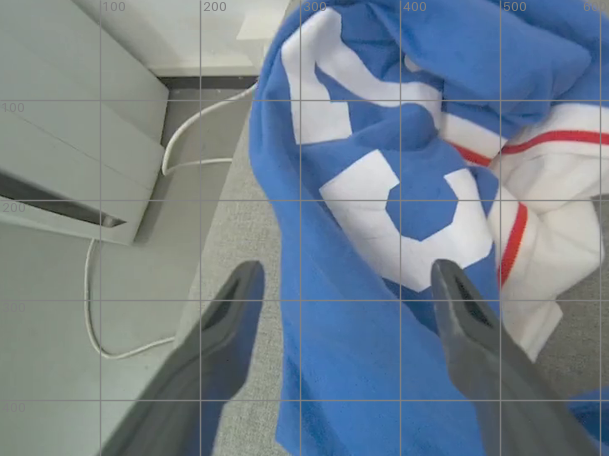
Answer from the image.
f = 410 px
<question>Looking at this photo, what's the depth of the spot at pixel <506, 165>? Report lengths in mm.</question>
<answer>roughly 180 millimetres</answer>
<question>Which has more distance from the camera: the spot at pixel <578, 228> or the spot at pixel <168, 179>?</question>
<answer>the spot at pixel <168, 179></answer>
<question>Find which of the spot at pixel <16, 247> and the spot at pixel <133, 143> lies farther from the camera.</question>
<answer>the spot at pixel <16, 247></answer>
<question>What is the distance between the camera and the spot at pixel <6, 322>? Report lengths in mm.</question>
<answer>roughly 910 millimetres</answer>
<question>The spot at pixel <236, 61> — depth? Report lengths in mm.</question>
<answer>roughly 848 millimetres</answer>
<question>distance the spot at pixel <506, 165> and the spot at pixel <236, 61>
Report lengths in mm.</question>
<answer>roughly 770 millimetres</answer>
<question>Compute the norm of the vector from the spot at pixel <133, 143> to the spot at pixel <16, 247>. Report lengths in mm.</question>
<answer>roughly 419 millimetres</answer>
